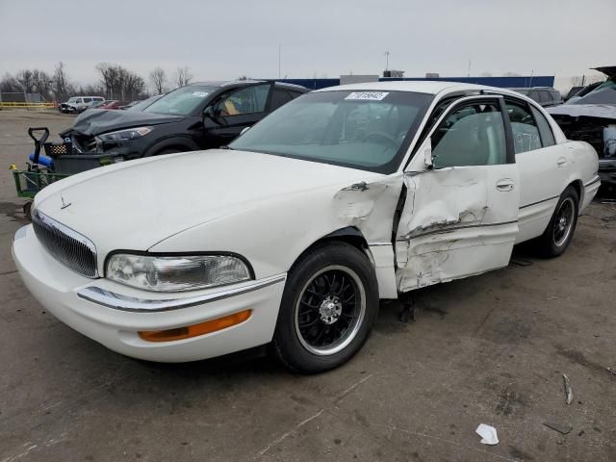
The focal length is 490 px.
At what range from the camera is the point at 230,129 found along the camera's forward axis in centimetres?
656

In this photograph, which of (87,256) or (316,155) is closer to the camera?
(87,256)

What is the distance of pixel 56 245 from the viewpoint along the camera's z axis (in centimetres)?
264

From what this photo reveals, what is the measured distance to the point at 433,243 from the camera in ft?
10.5

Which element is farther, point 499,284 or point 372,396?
point 499,284

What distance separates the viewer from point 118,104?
3388cm

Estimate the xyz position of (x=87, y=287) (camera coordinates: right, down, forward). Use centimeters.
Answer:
(-104, 27, 232)

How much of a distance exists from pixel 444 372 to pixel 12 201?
642cm

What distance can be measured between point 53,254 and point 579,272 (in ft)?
14.5

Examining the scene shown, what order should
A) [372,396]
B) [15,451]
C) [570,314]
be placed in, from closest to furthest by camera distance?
[15,451] → [372,396] → [570,314]

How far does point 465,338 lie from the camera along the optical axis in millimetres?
3322

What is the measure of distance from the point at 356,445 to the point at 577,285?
3.02 m

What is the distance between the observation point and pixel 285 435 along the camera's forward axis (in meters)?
2.31

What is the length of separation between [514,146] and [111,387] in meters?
3.34

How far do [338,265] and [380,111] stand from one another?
52.3 inches

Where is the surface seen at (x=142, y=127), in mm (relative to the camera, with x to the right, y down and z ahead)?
(-2017, -1264, 6004)

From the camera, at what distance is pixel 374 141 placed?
3279 mm

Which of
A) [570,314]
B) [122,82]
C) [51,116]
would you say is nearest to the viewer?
[570,314]

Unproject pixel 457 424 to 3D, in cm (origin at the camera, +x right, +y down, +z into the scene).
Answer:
(74, 96, 242)

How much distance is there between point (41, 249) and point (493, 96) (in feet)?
11.0

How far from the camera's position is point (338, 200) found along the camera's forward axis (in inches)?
106

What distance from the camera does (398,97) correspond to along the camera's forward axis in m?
3.53
